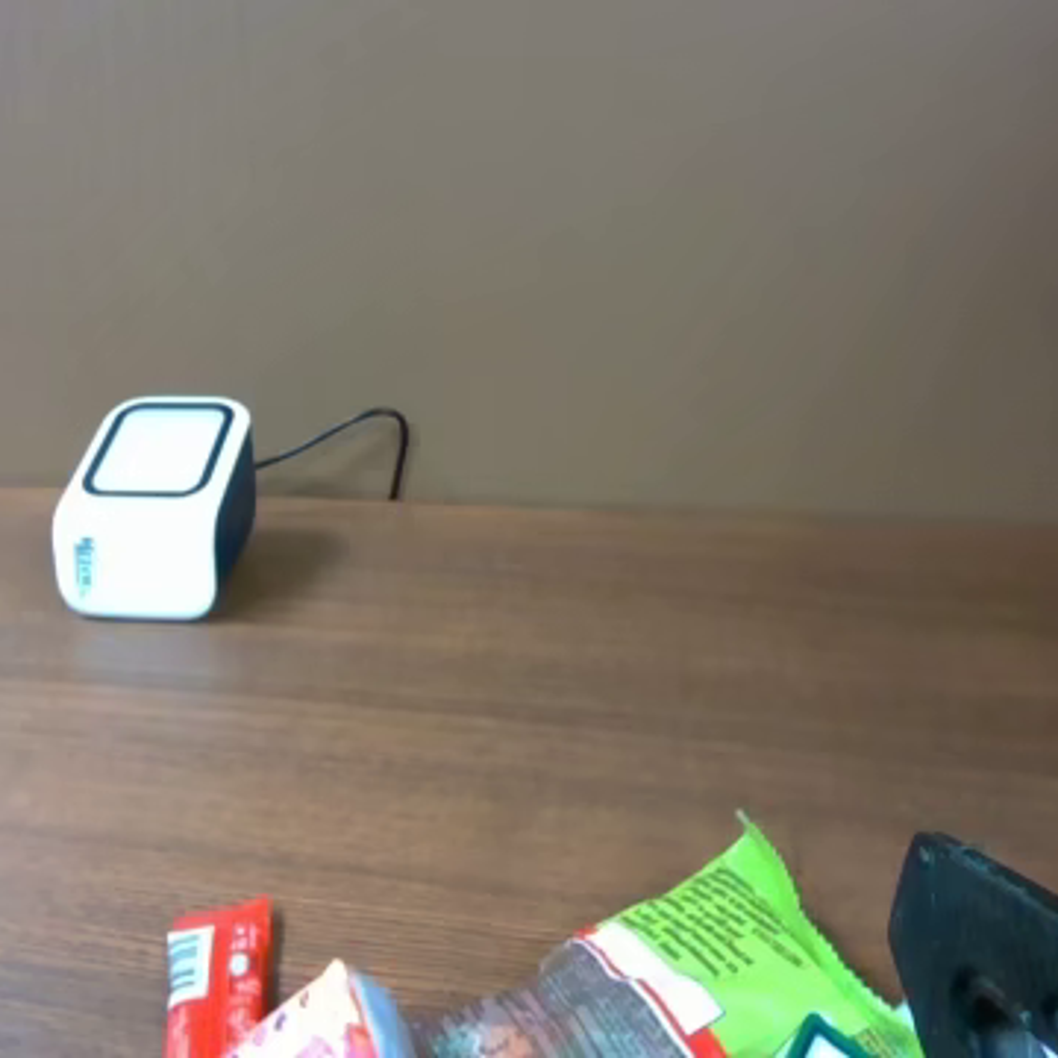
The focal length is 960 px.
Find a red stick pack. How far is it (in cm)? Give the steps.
Location: (218, 938)
Edge pixels: (167, 975), (264, 978)
Apparent size = √((264 − 167)² + (978 − 975)²) = 97 px
Physical size ≈ 3.1 cm
Depth = focal length × physical size / apparent size = 960 × 3.1 / 97 = 30.7 cm
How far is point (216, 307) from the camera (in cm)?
61.7
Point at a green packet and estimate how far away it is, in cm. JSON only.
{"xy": [695, 980], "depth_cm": 26.5}
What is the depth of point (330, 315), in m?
0.607
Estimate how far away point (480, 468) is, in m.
0.634
